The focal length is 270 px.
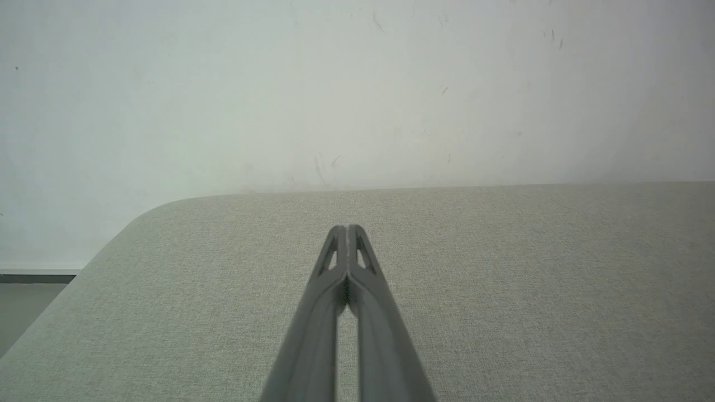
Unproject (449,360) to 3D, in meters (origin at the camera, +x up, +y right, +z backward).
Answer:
(-0.120, 0.071, -0.199)

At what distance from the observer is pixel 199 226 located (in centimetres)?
37.6

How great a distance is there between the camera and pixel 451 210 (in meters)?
0.36

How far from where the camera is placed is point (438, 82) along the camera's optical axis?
0.46 m

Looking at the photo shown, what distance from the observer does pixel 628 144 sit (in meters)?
0.52

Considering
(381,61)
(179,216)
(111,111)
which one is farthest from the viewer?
(111,111)

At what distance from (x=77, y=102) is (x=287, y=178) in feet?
1.37

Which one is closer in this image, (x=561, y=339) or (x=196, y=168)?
(x=561, y=339)

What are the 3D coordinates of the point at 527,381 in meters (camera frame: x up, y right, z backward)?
(-0.128, 0.120, -0.184)

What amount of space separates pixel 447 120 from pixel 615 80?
0.976 feet

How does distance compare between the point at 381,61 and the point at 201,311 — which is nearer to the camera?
the point at 201,311

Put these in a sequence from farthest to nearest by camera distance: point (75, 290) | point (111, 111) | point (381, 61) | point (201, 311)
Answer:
1. point (111, 111)
2. point (381, 61)
3. point (75, 290)
4. point (201, 311)

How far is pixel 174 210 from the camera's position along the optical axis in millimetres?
429

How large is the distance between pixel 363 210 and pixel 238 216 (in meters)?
0.18

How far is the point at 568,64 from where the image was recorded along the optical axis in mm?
442

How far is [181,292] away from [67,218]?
65.9 centimetres

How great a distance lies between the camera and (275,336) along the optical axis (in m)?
0.22

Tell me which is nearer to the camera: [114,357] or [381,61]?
[114,357]

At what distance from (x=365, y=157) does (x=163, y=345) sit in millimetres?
423

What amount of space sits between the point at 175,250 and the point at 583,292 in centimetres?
43.7

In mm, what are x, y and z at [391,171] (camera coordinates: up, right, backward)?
(52, 76, -566)

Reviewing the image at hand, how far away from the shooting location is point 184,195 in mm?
607

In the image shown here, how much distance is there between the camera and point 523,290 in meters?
0.25
